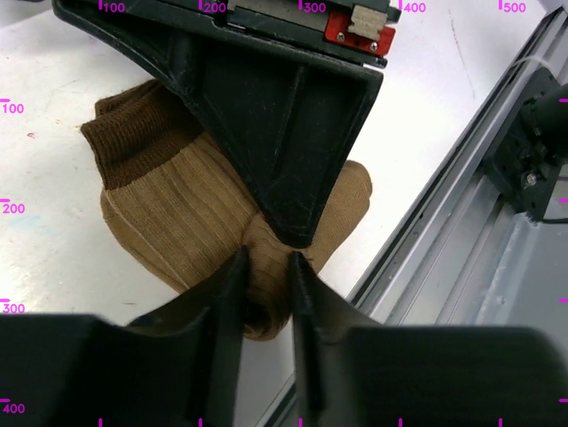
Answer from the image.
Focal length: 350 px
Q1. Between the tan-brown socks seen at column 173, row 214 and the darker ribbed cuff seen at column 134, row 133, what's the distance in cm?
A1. 3.4

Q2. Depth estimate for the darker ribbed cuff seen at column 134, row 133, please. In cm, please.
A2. 12.8

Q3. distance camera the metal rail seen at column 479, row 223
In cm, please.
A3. 26.2

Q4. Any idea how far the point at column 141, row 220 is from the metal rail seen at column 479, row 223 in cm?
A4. 24.0

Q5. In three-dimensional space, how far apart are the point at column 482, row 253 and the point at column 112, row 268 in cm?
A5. 24.3

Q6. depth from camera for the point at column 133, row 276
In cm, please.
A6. 14.9

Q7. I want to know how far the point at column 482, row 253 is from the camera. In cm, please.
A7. 25.2

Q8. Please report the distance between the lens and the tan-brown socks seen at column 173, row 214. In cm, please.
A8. 14.1

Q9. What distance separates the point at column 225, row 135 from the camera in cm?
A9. 12.7

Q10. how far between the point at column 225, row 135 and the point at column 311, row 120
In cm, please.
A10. 3.2

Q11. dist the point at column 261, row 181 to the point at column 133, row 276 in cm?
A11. 7.0

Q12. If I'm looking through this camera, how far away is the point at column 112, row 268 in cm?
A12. 14.6

